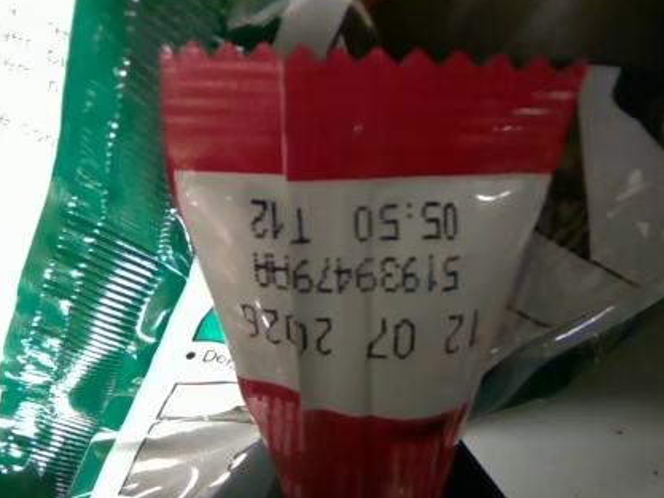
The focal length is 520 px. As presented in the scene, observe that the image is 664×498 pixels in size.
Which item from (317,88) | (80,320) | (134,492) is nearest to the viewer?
(317,88)

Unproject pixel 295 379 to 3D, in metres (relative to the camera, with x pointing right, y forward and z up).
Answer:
(-0.004, 0.064, -0.016)

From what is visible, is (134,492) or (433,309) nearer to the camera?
(433,309)

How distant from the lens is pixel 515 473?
0.094 m

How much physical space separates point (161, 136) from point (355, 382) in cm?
3.8

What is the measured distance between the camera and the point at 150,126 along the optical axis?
0.064 m

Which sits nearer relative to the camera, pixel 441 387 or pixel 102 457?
pixel 441 387

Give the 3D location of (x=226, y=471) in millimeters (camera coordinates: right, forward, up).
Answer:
(-19, 93, -40)

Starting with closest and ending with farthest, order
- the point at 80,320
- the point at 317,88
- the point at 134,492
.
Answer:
the point at 317,88
the point at 80,320
the point at 134,492

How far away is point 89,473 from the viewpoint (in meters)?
0.095

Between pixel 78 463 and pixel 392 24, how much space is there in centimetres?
9.0

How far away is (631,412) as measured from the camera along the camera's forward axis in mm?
84

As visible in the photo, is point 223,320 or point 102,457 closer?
point 223,320

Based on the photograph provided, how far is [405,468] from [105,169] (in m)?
0.053

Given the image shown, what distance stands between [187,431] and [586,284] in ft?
0.225

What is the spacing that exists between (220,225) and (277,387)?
0.021 metres

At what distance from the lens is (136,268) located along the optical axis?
0.072 m

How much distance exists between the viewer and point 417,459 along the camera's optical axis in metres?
0.064

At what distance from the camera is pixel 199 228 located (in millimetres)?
63

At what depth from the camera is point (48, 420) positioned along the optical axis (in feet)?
0.291

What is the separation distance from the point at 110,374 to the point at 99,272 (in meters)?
0.019

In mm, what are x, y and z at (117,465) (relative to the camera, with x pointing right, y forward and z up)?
(-39, 94, -39)

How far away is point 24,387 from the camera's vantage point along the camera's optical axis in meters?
0.086
